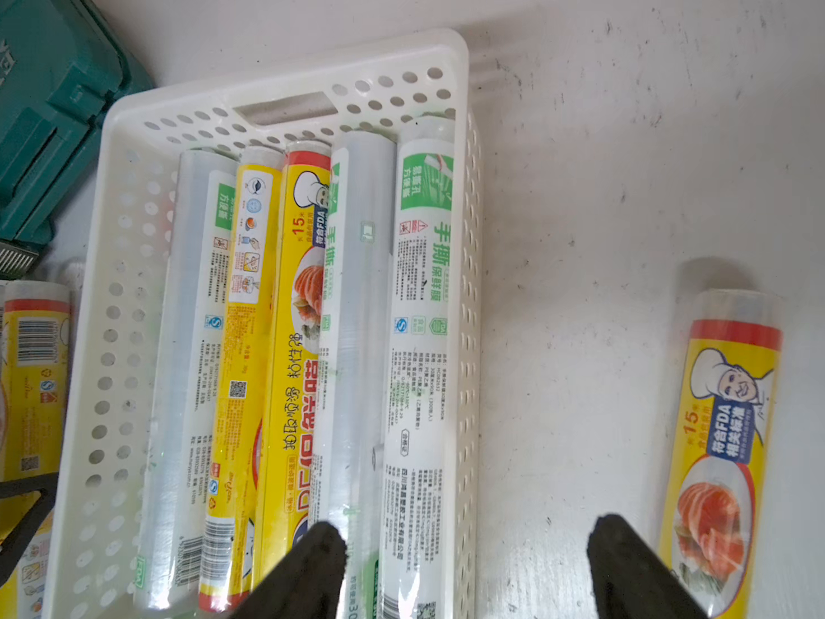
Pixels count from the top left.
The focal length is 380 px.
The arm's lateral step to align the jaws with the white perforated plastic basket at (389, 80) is 4.0 centimeters to the left.
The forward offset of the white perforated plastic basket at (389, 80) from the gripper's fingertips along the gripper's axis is 19.0 centimeters.
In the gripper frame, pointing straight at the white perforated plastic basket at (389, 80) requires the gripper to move up.
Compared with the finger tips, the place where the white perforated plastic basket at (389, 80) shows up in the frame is higher.
